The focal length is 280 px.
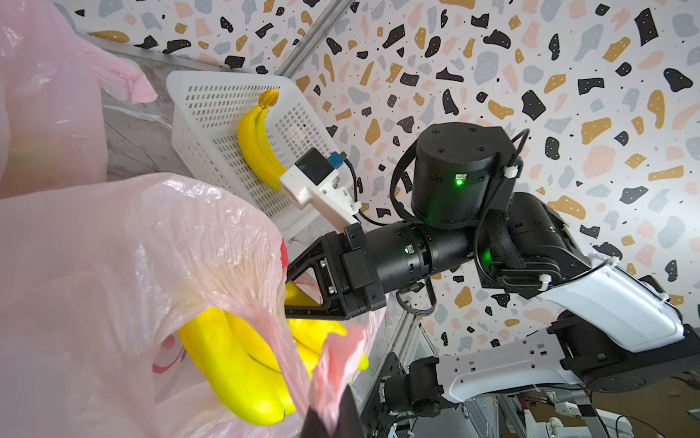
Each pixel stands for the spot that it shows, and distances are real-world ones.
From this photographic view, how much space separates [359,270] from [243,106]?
0.476 m

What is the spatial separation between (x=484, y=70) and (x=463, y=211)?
0.583 metres

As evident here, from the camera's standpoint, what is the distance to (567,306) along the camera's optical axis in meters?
0.264

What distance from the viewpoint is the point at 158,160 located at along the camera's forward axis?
0.415 meters

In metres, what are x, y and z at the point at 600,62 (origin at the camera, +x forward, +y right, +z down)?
(0.597, 0.488, -0.283)

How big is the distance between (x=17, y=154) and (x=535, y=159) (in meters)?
0.816

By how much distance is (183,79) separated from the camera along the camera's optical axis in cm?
38.9

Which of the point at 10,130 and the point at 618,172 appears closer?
the point at 10,130

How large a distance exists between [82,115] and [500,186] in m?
0.341

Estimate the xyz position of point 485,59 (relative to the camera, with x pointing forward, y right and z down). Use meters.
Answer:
(0.661, 0.297, -0.326)

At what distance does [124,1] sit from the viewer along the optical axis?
0.430 meters

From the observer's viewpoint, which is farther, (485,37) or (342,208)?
(485,37)

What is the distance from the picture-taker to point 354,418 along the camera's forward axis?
0.072 m

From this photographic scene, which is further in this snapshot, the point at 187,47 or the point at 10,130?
the point at 187,47

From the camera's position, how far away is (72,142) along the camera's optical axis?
225mm

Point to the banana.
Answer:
(239, 368)

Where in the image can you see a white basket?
[208,122]

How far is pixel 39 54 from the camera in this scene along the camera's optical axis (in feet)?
0.674

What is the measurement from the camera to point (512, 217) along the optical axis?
253 millimetres
